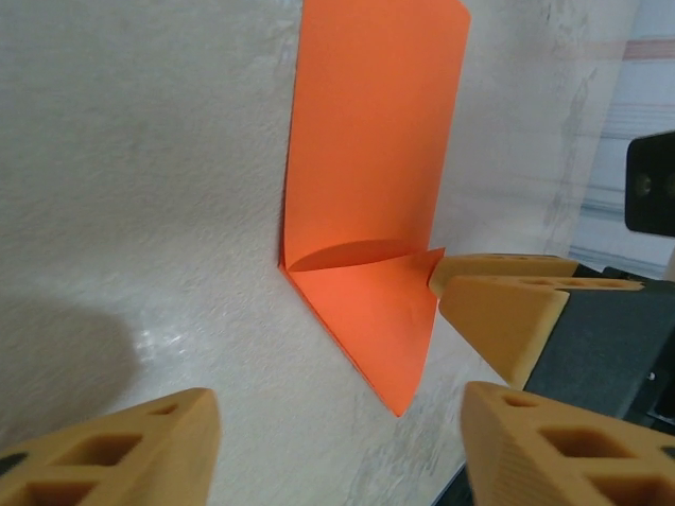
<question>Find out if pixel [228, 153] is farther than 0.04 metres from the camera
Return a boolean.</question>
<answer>true</answer>
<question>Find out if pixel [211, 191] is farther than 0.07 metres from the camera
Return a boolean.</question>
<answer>true</answer>
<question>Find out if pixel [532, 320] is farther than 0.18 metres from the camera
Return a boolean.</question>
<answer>false</answer>
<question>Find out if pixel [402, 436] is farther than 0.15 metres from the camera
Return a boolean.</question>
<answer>true</answer>
